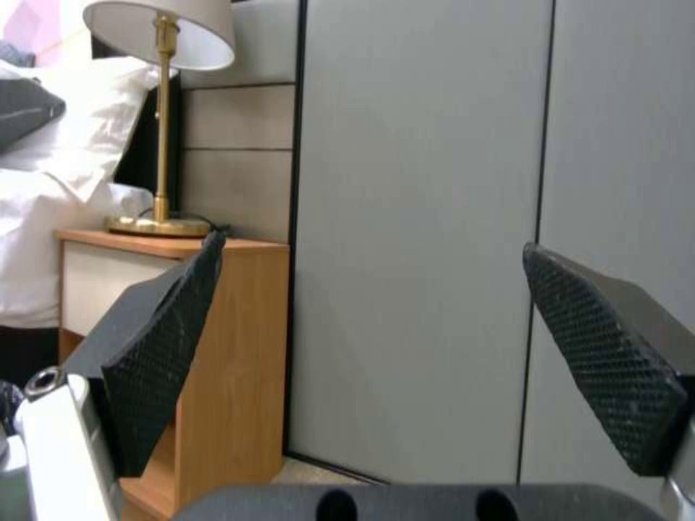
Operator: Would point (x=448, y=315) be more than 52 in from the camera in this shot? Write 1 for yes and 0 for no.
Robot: 0
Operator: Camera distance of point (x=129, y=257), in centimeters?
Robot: 65.8
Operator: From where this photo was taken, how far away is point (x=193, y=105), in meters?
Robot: 1.032
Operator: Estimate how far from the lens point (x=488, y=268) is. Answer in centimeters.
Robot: 79.1
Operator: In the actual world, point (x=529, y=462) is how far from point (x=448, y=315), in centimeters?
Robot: 28.7
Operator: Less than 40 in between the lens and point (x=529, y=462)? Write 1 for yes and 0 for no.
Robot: 1
